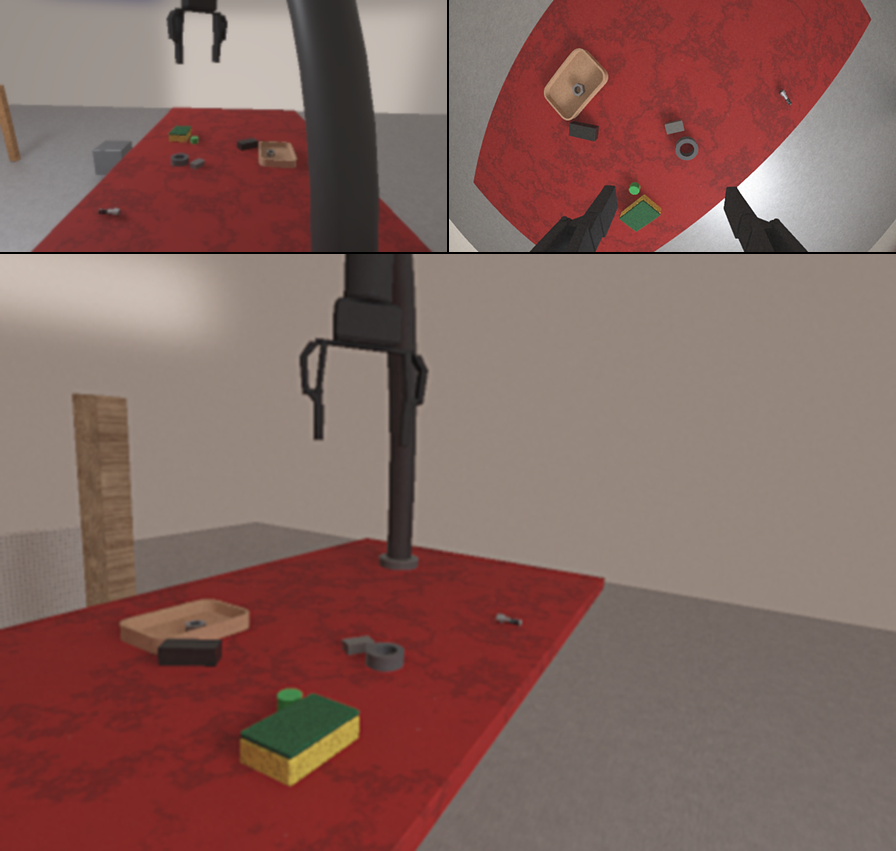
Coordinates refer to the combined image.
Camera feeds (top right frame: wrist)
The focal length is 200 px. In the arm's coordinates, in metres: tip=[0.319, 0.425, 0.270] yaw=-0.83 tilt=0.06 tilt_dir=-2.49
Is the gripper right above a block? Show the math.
Block: pixel (674, 126)
Going straight down, the gripper lands at: (672, 126)
Gap right in the picture ≈ 0.004 m
Gap up in the picture ≈ -0.003 m
Picture right, in the arm's axes = (cos(yaw), sin(yaw)) = (cos(-0.83), sin(-0.83)) = (0.675, -0.738)
Picture up, in the arm's axes = (-sin(yaw), cos(yaw)) = (0.738, 0.675)
Move = gap right * picture right + gap up * picture up = 0.004 * (0.675, -0.738) + (-0.003) * (0.738, 0.675) = (0.000, -0.005) m
Goal = tip + move = (0.319, 0.425) + (0.000, -0.005) = (0.319, 0.420) m
Distance to move = sqrt(0.000^2 + (-0.005)^2) = 0.005 m
Lined up (within 0.02 m)? 0.005 < 0.02, so yes
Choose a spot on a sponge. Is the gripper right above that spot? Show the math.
Sponge: pixel (640, 213)
Going straight down, the gripper lands at: (672, 126)
Gap right in the picture ≈ -0.076 m
Gap up in the picture ≈ -0.221 m
Picture right, in the arm's axes = (cos(yaw), sin(yaw)) = (cos(-0.83), sin(-0.83)) = (0.675, -0.738)
Picture up, in the arm's axes = (-sin(yaw), cos(yaw)) = (0.738, 0.675)
Move = gap right * picture right + gap up * picture up = -0.076 * (0.675, -0.738) + (-0.221) * (0.738, 0.675) = (-0.214, -0.093) m
Goal = tip + move = (0.319, 0.425) + (-0.214, -0.093) = (0.105, 0.332) m
Distance to move = sqrt((-0.214)^2 + (-0.093)^2) = 0.233 m
Lined up (within 0.02 m)? 0.233 >= 0.02, so no
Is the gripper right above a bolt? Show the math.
Bolt: pixel (786, 97)
Going straight down, the gripper lands at: (672, 126)
Gap right in the picture ≈ 0.262 m
Gap up in the picture ≈ 0.070 m
Picture right, in the arm's axes = (cos(yaw), sin(yaw)) = (cos(-0.83), sin(-0.83)) = (0.675, -0.738)
Picture up, in the arm's axes = (-sin(yaw), cos(yaw)) = (0.738, 0.675)
Move = gap right * picture right + gap up * picture up = 0.262 * (0.675, -0.738) + 0.070 * (0.738, 0.675) = (0.229, -0.146) m
Goal = tip + move = (0.319, 0.425) + (0.229, -0.146) = (0.548, 0.279) m
Distance to move = sqrt(0.229^2 + (-0.146)^2) = 0.272 m
Lined up (within 0.02 m)? 0.272 >= 0.02, so no
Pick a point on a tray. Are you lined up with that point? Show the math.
Tray: pixel (571, 75)
Going straight down, the gripper lands at: (672, 126)
Gap right in the picture ≈ -0.231 m
Gap up in the picture ≈ 0.111 m
Picture right, in the arm's axes = (cos(yaw), sin(yaw)) = (cos(-0.83), sin(-0.83)) = (0.675, -0.738)
Picture up, in the arm's axes = (-sin(yaw), cos(yaw)) = (0.738, 0.675)
Move = gap right * picture right + gap up * picture up = -0.231 * (0.675, -0.738) + 0.111 * (0.738, 0.675) = (-0.074, 0.245) m
Goal = tip + move = (0.319, 0.425) + (-0.074, 0.245) = (0.245, 0.670) m
Distance to move = sqrt((-0.074)^2 + 0.245^2) = 0.256 m
Lined up (within 0.02 m)? 0.256 >= 0.02, so no
